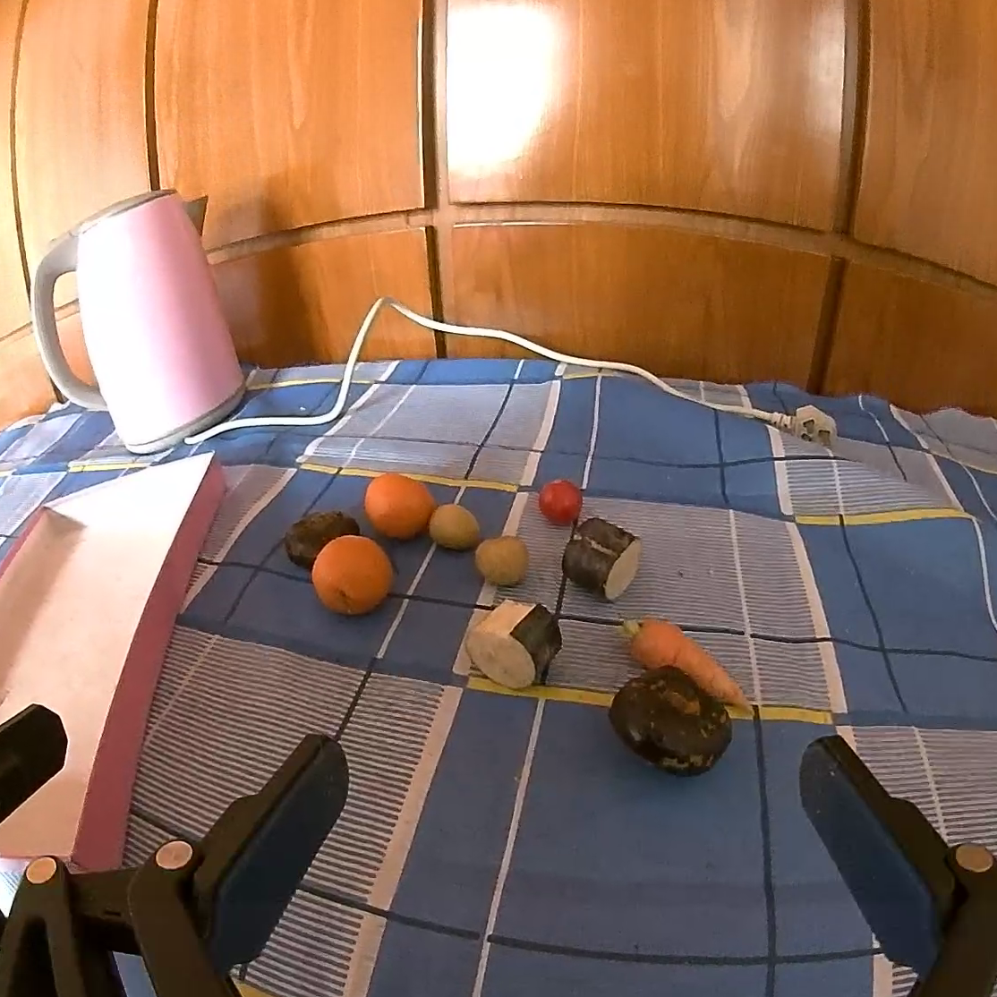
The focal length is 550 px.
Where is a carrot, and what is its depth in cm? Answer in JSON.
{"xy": [679, 653], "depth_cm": 22.6}
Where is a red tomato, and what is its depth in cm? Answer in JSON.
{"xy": [560, 501], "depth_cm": 30.8}
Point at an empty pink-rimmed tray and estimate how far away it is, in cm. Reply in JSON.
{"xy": [156, 577], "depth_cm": 21.9}
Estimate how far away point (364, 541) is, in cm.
24.9
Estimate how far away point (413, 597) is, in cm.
26.7
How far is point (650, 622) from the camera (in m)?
0.237
